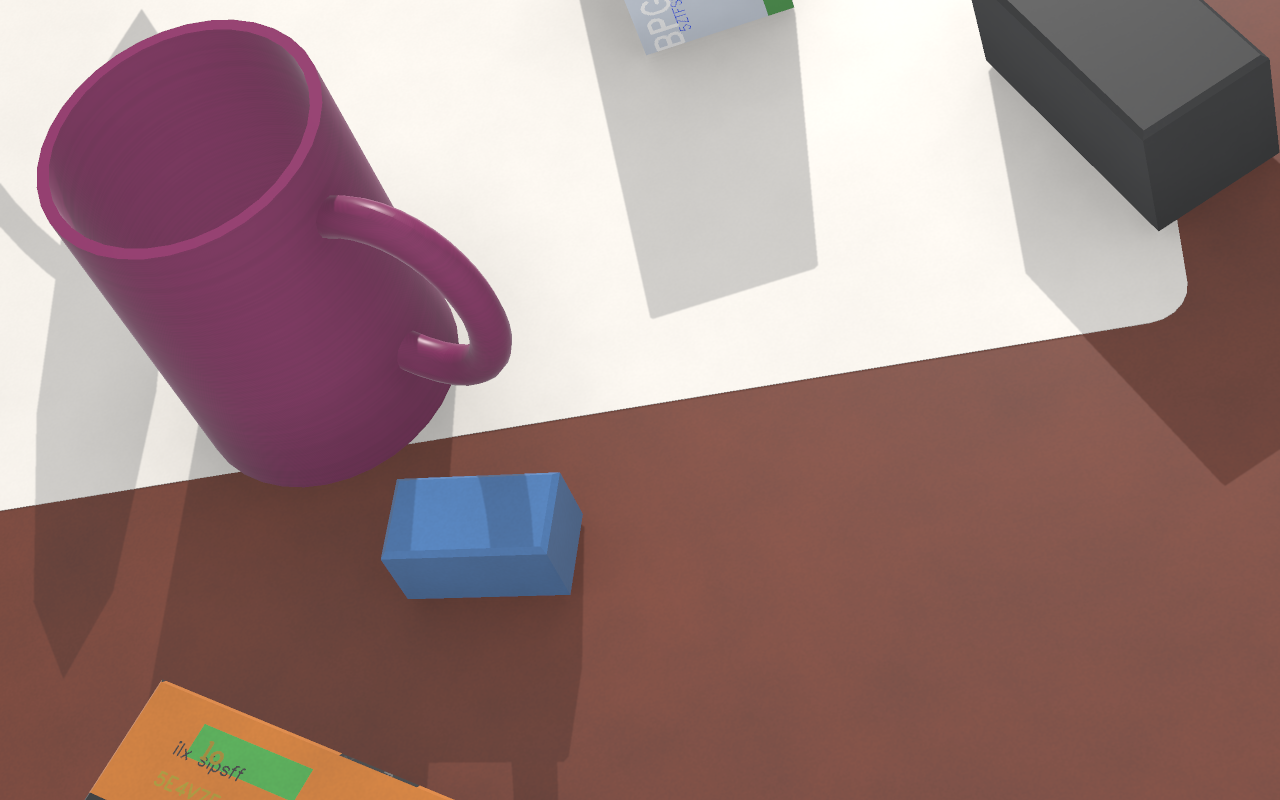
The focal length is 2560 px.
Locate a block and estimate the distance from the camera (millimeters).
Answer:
[483, 536], 590 millimeters

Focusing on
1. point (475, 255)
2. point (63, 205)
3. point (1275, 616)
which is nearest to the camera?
point (1275, 616)

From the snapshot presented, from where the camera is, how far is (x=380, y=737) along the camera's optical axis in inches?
23.35

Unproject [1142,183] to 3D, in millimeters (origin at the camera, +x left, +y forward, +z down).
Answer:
(-118, 602, -51)

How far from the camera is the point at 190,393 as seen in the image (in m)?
0.616

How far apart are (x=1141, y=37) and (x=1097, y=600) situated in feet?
0.444

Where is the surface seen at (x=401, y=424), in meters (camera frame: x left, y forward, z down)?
(0.059, 0.633, 0.006)

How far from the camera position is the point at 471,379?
60.9cm

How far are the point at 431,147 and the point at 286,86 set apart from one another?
0.291 feet

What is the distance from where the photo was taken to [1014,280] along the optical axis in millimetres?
617

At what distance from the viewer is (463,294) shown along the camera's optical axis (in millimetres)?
575

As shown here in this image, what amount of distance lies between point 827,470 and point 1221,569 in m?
0.095

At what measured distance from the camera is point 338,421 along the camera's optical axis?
0.620m

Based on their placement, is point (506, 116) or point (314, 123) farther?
point (506, 116)

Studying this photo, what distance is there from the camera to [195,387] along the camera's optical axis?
24.02 inches

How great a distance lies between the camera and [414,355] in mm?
619

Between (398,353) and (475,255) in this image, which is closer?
(398,353)

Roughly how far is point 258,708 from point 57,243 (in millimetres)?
172
